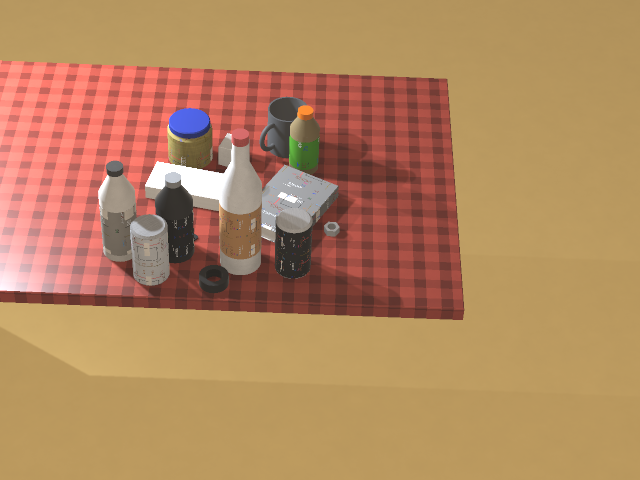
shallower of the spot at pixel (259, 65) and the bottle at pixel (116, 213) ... The bottle at pixel (116, 213)
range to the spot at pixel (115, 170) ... 257 cm
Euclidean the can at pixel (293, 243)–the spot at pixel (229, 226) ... 12 cm
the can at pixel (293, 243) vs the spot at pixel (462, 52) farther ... The spot at pixel (462, 52)
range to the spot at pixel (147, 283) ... 264 cm
